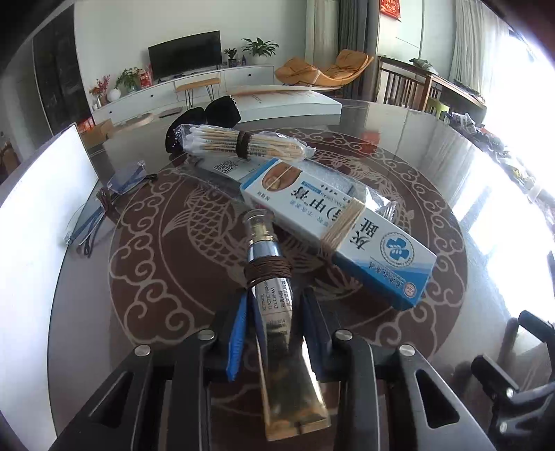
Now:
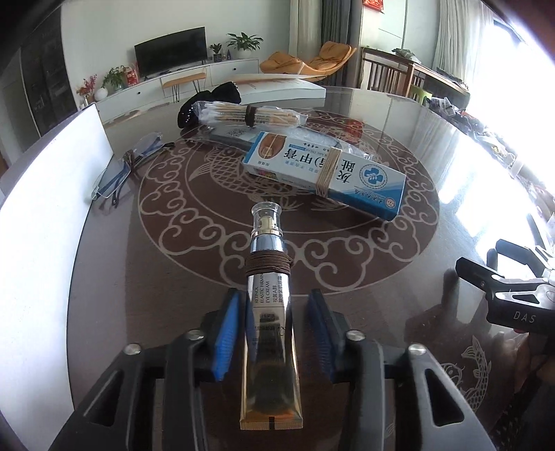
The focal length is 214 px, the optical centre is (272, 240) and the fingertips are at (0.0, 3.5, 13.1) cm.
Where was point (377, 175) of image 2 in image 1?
[402, 248]
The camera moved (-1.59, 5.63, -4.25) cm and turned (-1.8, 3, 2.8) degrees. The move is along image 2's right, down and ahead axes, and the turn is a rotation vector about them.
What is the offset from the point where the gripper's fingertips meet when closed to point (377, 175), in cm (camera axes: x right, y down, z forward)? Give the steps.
Match in image 1: (402, 248)
Lens distortion: too large to triangulate
Depth ≈ 15.5 cm
Right of the camera ≈ 8.7 cm
Down from the camera ≈ -5.4 cm
From the fingertips = (right, down, depth) - fingertips = (8.7, -5.4, 15.5) - (0.0, 3.5, 13.1) = (8.7, -8.9, 2.4) cm
Is that point where the fingertips would close? no
